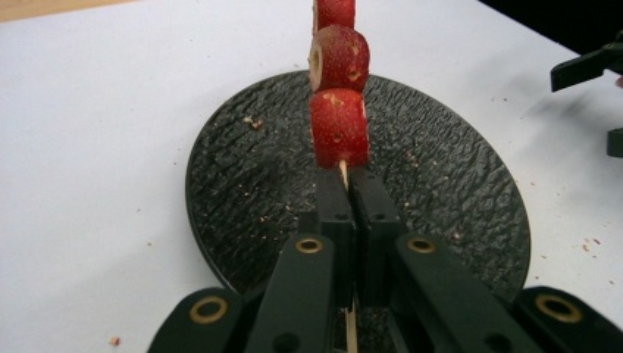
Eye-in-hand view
Operator: Swinging the camera left or right would put the black round plate located at x=438, y=165 closer to the centre of view. Which is it?
Robot: Right
Operator: If the black round plate located at x=438, y=165 were pushed sideways toward the image's nearest edge, would it go right or left?
Robot: Right
